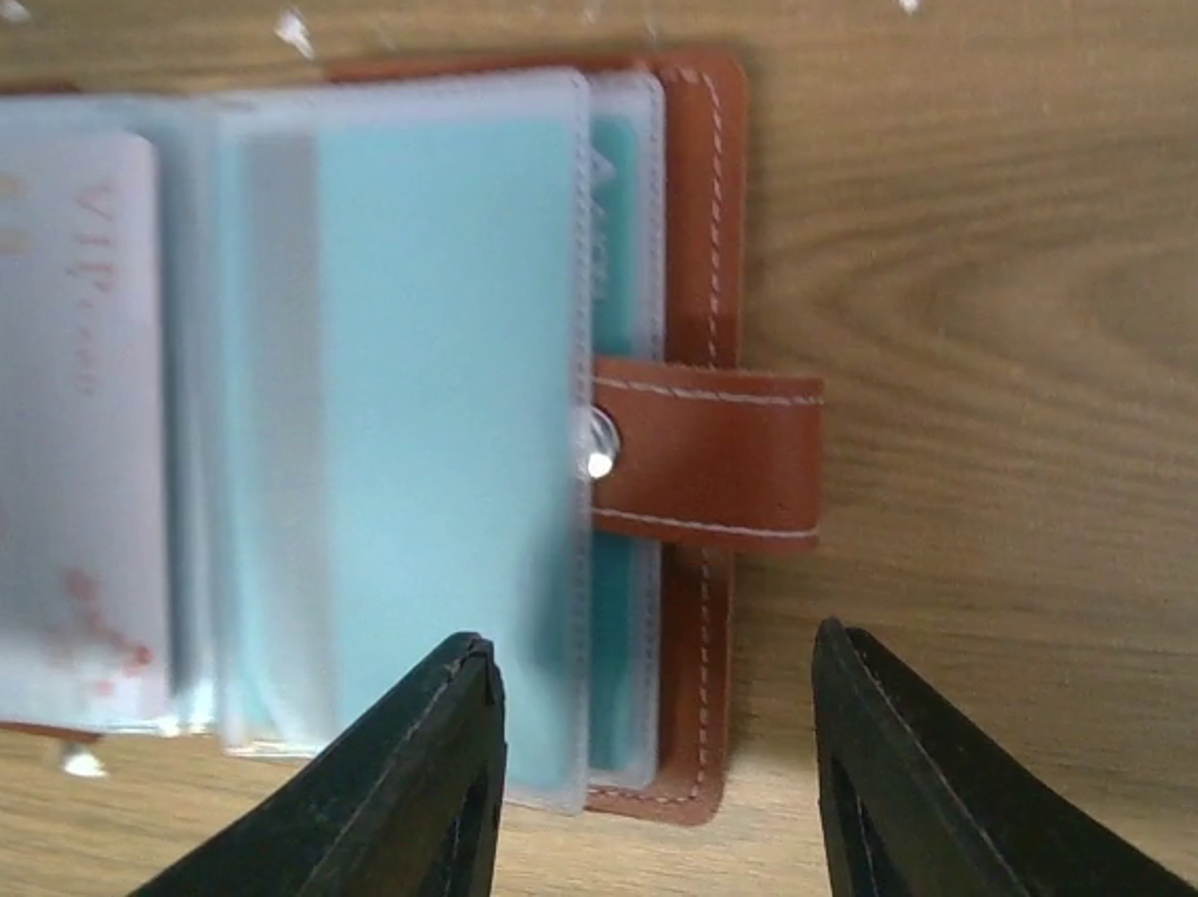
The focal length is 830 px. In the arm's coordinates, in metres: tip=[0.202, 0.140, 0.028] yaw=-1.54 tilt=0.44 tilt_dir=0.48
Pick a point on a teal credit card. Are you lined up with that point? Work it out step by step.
Teal credit card: pixel (625, 99)
Spot straight below the gripper: (681, 634)
Gap right in the picture ≈ -0.006 m
Gap up in the picture ≈ 0.070 m
Picture right, in the arm's axes = (cos(yaw), sin(yaw)) = (cos(-1.54), sin(-1.54)) = (0.031, -1.000)
Picture up, in the arm's axes = (-sin(yaw), cos(yaw)) = (1.000, 0.031)
Move = gap right × picture right + gap up × picture up = -0.006 × (0.031, -1.000) + 0.070 × (1.000, 0.031) = (0.070, 0.008) m
Goal = tip + move = (0.202, 0.140) + (0.070, 0.008) = (0.272, 0.148) m
Length of the move = √(0.070² + 0.008²) = 0.070 m
Lined up (within 0.02 m)? 0.070 ≥ 0.02, so no
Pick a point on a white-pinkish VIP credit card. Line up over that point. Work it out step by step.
White-pinkish VIP credit card: pixel (74, 593)
Spot straight below the gripper: (681, 634)
Gap right in the picture ≈ -0.092 m
Gap up in the picture ≈ 0.003 m
Picture right, in the arm's axes = (cos(yaw), sin(yaw)) = (cos(-1.54), sin(-1.54)) = (0.031, -1.000)
Picture up, in the arm's axes = (-sin(yaw), cos(yaw)) = (1.000, 0.031)
Move = gap right × picture right + gap up × picture up = -0.092 × (0.031, -1.000) + 0.003 × (1.000, 0.031) = (0.000, 0.092) m
Goal = tip + move = (0.202, 0.140) + (0.000, 0.092) = (0.202, 0.232) m
Length of the move = √(0.000² + 0.092²) = 0.092 m
Lined up before moving (within 0.02 m)? 0.092 ≥ 0.02, so no
